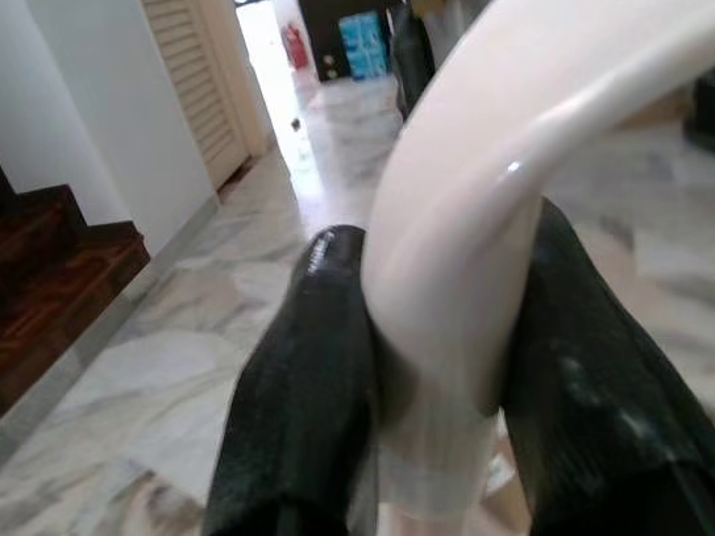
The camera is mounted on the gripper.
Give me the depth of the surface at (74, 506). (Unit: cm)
Maybe 109.1 cm.
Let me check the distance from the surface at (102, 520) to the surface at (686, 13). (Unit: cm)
roughly 123.9 cm
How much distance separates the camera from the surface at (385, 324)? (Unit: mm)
The camera is 66 mm from the surface at (385, 324).
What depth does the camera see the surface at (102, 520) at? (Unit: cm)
Roughly 105.0 cm.
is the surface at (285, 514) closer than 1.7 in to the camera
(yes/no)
no
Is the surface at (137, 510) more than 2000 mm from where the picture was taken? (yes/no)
no
